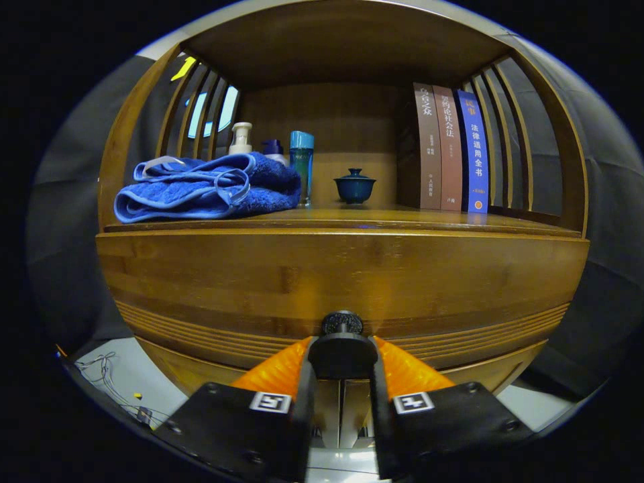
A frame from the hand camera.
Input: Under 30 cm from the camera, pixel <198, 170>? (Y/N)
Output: Y.
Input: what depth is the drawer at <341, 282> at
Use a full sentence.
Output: The distance from the camera to the drawer at <341, 282> comes out to 13.1 cm.
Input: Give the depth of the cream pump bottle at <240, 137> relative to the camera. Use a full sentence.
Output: The cream pump bottle at <240, 137> sits 33.9 cm from the camera.
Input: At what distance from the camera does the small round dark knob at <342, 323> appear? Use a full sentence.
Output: From the look of it, the small round dark knob at <342, 323> is 12.7 cm from the camera.
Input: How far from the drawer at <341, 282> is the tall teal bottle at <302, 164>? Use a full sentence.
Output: The tall teal bottle at <302, 164> and the drawer at <341, 282> are 26.7 cm apart.
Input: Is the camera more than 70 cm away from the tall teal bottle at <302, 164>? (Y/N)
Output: N.
